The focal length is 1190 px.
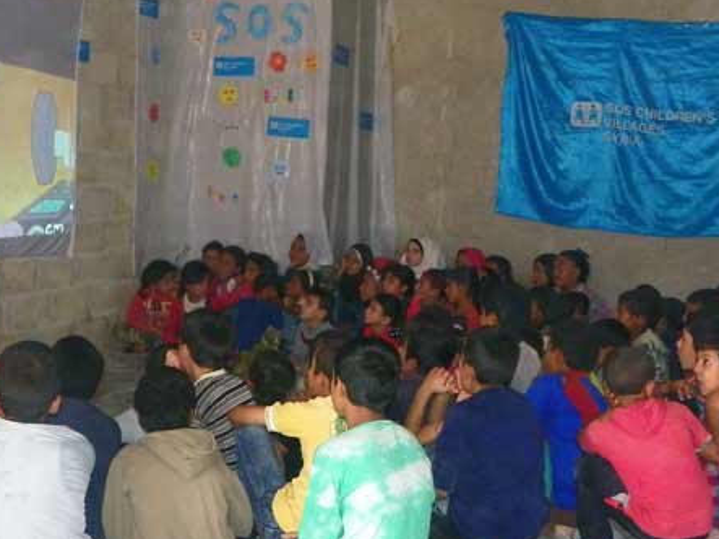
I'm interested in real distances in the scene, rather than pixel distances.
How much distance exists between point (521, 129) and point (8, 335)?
12.0 ft

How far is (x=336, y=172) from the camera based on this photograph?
24.9 ft

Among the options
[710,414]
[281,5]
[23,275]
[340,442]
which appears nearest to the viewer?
[340,442]

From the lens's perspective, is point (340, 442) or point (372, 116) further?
point (372, 116)

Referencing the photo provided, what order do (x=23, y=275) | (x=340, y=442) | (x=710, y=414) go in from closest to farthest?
(x=340, y=442) → (x=710, y=414) → (x=23, y=275)

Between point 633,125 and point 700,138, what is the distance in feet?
1.36

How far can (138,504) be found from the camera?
9.28 ft

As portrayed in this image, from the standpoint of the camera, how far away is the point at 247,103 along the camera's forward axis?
7.49m

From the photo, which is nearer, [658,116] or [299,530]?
[299,530]

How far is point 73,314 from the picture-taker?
6.56 meters

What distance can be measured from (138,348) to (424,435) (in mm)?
3379

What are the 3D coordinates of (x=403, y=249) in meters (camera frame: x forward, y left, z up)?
(8.13, -0.30, 0.14)

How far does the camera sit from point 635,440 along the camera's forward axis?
331cm

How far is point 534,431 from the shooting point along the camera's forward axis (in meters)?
3.31

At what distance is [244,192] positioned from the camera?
750 cm

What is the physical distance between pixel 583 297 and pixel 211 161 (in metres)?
2.57

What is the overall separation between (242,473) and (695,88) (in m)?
5.02

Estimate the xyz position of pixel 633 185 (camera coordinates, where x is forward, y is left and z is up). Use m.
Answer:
(7.63, -1.75, 0.53)

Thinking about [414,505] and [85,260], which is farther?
[85,260]

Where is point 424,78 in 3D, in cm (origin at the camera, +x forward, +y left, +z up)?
(817, -45, 131)

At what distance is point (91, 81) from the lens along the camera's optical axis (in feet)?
21.5

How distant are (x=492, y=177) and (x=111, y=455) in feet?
17.3

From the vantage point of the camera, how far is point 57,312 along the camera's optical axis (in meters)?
6.41
